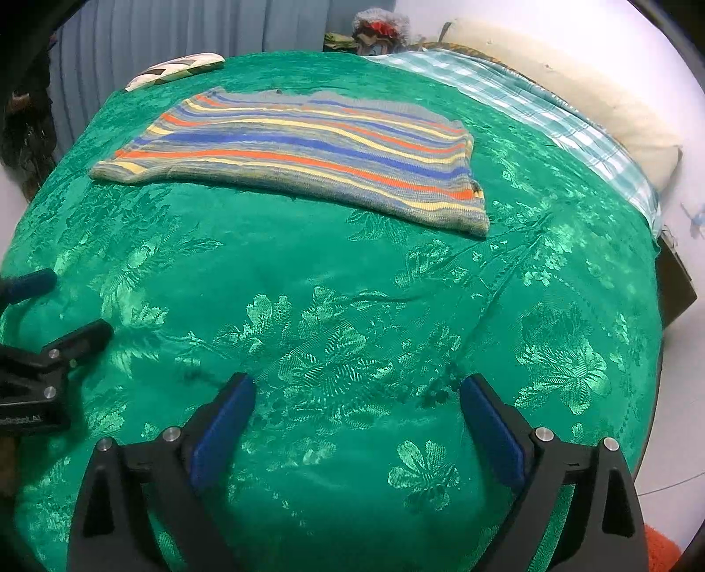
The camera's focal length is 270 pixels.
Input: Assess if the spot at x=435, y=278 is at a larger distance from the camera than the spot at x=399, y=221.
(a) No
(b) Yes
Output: a
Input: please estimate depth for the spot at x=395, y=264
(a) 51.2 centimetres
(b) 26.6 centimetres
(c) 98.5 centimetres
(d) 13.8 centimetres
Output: d
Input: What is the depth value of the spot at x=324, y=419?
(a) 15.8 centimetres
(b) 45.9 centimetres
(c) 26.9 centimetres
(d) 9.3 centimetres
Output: d
